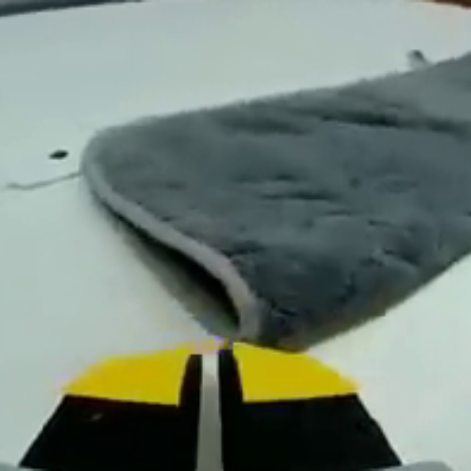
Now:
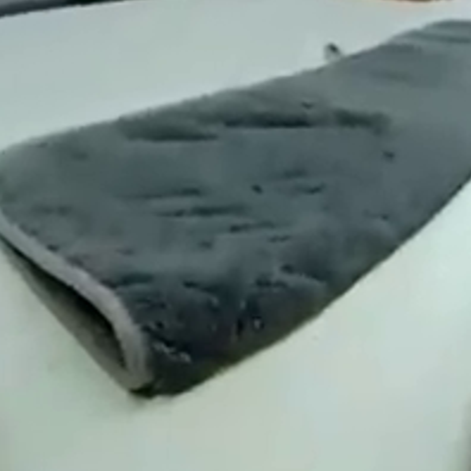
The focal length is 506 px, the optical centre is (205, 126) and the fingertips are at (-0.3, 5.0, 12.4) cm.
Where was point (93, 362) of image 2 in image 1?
[200, 326]
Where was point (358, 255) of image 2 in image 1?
[448, 246]
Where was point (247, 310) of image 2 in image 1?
[351, 285]
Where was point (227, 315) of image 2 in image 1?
[333, 287]
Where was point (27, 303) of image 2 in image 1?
[135, 270]
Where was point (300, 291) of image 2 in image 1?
[399, 272]
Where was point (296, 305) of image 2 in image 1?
[395, 284]
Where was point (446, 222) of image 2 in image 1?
out of view
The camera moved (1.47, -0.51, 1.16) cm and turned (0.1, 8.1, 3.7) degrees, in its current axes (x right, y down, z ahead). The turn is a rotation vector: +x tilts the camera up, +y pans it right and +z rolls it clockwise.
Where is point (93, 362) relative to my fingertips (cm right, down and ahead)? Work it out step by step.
In image 1: (200, 326)
Lens distortion: too large to triangulate
Depth ≈ 13.0 cm
Right of the camera ≈ -3.2 cm
Down from the camera ≈ 6.7 cm
Offset = (right, down, depth) - fingertips = (-3.2, 6.7, 13.0) - (-0.3, 5.0, 12.4) = (-2.9, 1.7, 0.6) cm
Would the fingertips close on that exact spot? maybe
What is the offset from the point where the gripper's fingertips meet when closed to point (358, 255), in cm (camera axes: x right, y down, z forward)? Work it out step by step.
In image 1: (448, 246)
Lens distortion: too large to triangulate
Depth ≈ 16.7 cm
Right of the camera ≈ 5.3 cm
Down from the camera ≈ 4.5 cm
Offset = (right, down, depth) - fingertips = (5.3, 4.5, 16.7) - (-0.3, 5.0, 12.4) = (5.6, -0.5, 4.3) cm
Would the fingertips close on that exact spot? no
